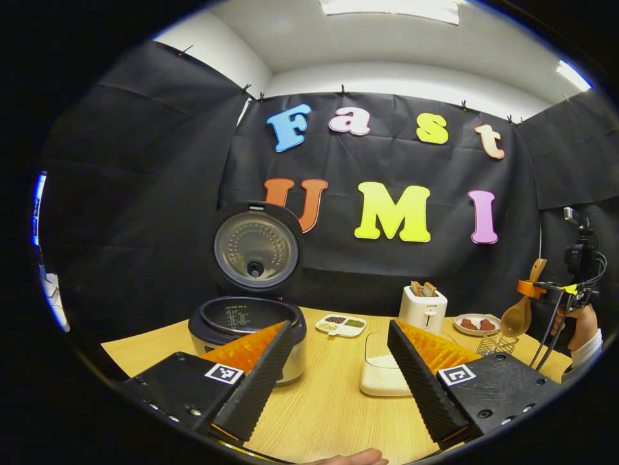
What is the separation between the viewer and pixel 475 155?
702mm

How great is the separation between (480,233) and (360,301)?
637 millimetres

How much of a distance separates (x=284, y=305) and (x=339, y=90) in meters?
1.360

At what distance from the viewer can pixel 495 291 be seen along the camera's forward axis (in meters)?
0.599

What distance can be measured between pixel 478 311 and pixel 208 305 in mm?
1003

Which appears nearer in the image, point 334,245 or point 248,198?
point 334,245

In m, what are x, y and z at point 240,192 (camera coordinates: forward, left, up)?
(1.034, 0.370, 0.237)

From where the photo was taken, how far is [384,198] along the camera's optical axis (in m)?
0.852

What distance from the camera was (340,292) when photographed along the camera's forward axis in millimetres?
842

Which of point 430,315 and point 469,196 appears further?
point 469,196

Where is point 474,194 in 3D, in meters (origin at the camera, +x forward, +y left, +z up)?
(0.691, -0.727, 0.204)

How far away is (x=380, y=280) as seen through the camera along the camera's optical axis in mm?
802

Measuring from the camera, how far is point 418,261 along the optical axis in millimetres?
763

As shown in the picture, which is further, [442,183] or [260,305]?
[442,183]

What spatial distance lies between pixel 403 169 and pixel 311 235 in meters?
0.545

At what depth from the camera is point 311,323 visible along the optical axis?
656mm

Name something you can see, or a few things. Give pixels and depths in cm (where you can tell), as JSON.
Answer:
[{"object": "divided seasoning dish", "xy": [341, 324], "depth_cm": 62.8}, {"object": "white toaster", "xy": [422, 309], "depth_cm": 44.7}, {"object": "wooden spoon", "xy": [516, 314]}, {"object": "rice cooker", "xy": [247, 326], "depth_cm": 43.5}, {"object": "wire chopstick holder", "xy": [494, 345]}]

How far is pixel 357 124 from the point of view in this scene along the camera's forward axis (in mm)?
932
